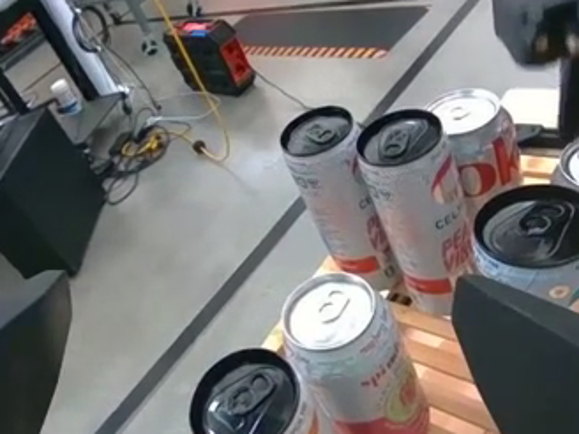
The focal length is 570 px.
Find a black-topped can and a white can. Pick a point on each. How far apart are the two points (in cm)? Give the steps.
Black-topped can: at (542, 235), depth ≈ 25.8 cm
White can: at (408, 166), depth ≈ 33.9 cm
Offset across the image ≈ 4.9 cm
Depth offset = 33.9 - 25.8 = 8.1 cm
Straight-line distance = √(offset across the image² + depth offset²) = √(4.9² + 8.1²) = 9.5 cm
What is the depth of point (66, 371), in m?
2.106
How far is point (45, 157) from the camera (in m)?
2.548
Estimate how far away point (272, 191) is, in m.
2.405
